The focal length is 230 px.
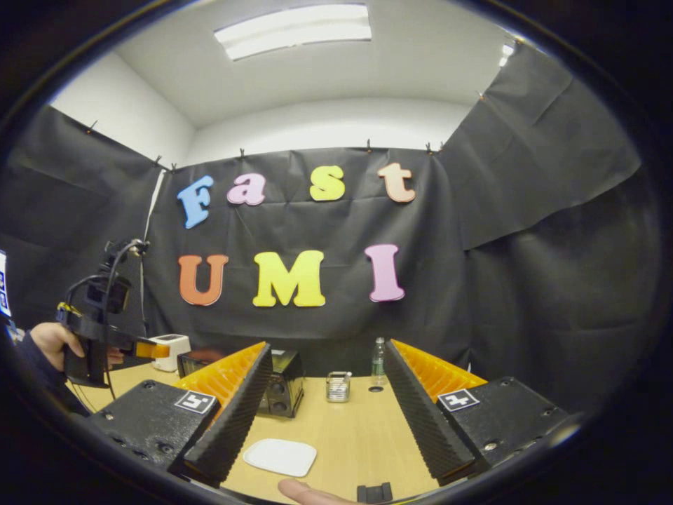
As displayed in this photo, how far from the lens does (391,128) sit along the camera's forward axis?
182.9cm

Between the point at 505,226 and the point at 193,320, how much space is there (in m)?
1.57

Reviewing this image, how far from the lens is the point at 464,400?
6.6cm

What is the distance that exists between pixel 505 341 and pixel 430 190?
38.82 inches

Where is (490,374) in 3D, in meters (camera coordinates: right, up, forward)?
(0.693, -0.599, 0.679)

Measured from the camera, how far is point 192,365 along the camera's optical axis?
45.6cm

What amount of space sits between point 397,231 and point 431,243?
0.19 m

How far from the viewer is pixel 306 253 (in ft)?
3.66

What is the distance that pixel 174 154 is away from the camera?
5.806 ft

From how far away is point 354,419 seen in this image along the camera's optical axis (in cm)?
47.4

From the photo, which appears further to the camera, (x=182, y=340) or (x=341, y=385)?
(x=182, y=340)

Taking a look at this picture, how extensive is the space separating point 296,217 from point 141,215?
1025 mm

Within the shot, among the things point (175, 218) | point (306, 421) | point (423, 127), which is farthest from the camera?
point (423, 127)

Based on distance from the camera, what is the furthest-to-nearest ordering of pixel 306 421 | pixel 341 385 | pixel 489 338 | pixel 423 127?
1. pixel 423 127
2. pixel 489 338
3. pixel 341 385
4. pixel 306 421

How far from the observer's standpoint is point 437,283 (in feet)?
3.36

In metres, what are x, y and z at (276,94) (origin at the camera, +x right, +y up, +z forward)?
(-0.643, 2.045, 1.887)

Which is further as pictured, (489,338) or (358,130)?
(358,130)

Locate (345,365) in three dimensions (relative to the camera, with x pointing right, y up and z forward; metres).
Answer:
(0.047, -0.592, 0.931)

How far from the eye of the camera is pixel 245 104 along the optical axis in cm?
195.0

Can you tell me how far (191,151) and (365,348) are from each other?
2.78m

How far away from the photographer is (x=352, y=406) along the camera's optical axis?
0.56 m

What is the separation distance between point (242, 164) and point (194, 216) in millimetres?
493
